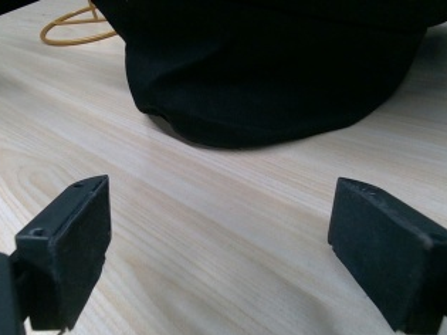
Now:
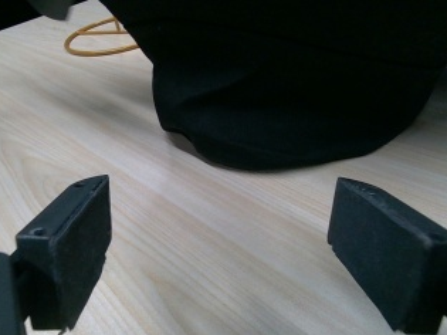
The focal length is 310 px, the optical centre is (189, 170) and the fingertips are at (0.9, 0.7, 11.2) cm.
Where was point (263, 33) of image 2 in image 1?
[235, 0]
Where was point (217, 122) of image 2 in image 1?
[193, 99]
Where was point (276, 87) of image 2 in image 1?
[252, 59]
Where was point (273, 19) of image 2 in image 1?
out of view
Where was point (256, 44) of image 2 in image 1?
[228, 12]
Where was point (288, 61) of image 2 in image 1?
[263, 30]
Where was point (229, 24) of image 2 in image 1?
out of view
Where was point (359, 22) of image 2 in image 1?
out of view
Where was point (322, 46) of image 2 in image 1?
[297, 11]
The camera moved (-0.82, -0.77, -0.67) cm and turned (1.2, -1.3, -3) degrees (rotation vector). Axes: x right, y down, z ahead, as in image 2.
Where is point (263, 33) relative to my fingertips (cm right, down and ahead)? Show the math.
In image 1: (235, 0)
Lens distortion: small
Corrected for the turn = (235, 0) rotated by (-1.2, 1.3, 3) degrees = (250, 10)
Disparity in y = 10 − 33 = -23 px
Pixels from centre = 10 − 170 = -160 px
Depth = (focal length × move down − pixels from centre × move ahead) / disparity = (310 × (-0.77) − (-160) × (-0.67)) / (-23) = (-238.7 − 107.2) / (-23) = -345.9 / (-23) = 15.0 cm
Right of the camera = (x − centre x) × depth / focal length = (263 − 189) × 15.0 / 310 = 3.6 cm
Down from the camera = (y − centre y) × depth / focal length = (33 − 170) × 15.0 / 310 = -6.6 cm
From the fingertips = (right, down, depth) − fingertips = (3.6, -6.6, 15.0) − (0.9, 0.7, 11.2) = (2.7, -7.3, 3.8) cm
Between the fingers? no
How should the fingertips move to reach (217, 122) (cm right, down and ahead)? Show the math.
In image 1: (193, 99)
Lens distortion: small
Corrected for the turn = (193, 99) rotated by (-1.2, 1.3, 3) degrees = (204, 106)
Disparity in y = 106 − 122 = -16 px
Pixels from centre = 106 − 170 = -64 px
Depth = (focal length × move down − pixels from centre × move ahead) / disparity = (310 × (-0.77) − (-64) × (-0.67)) / (-16) = (-238.7 − 42.88) / (-16) = -281.58 / (-16) = 17.6 cm
Right of the camera = (x − centre x) × depth / focal length = (217 − 189) × 17.6 / 310 = 1.6 cm
Down from the camera = (y − centre y) × depth / focal length = (122 − 170) × 17.6 / 310 = -2.7 cm
From the fingertips = (right, down, depth) − fingertips = (1.6, -2.7, 17.6) − (0.9, 0.7, 11.2) = (0.7, -3.4, 6.4) cm
Between the fingers? no
